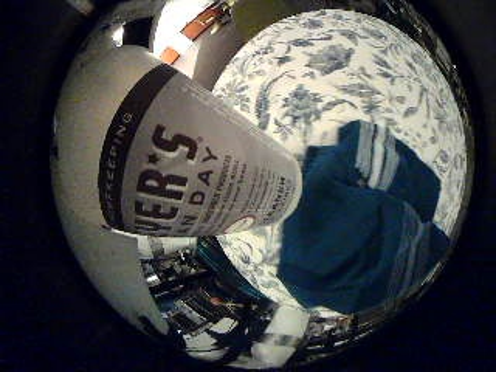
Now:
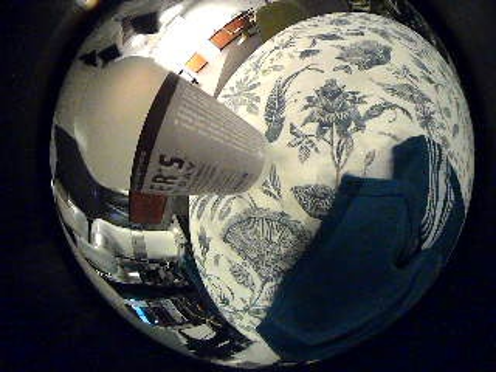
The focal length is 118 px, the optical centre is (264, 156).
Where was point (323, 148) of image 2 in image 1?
[295, 131]
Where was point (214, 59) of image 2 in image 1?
[187, 52]
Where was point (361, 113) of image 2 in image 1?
[319, 108]
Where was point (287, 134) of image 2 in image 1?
[272, 125]
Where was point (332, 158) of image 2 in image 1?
[301, 137]
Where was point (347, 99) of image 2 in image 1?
[310, 99]
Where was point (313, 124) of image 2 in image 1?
[289, 118]
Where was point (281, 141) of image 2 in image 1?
[269, 130]
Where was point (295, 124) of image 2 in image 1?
[277, 118]
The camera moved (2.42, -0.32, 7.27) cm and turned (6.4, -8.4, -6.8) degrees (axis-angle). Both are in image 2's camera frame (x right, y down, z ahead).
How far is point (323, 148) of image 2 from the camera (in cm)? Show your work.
Same point in image 1: (295, 131)
Lens distortion: small
With the camera's turn undone = (295, 131) rotated by (-6.4, 8.4, 6.8) degrees = (316, 149)
Parallax in x = 316 - 323 = -7 px, too small to triangulate
Depth ~ 10.7 cm
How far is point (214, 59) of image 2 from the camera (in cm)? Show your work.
Same point in image 1: (187, 52)
Lens distortion: too large to triangulate
Depth ~ 344.5 cm
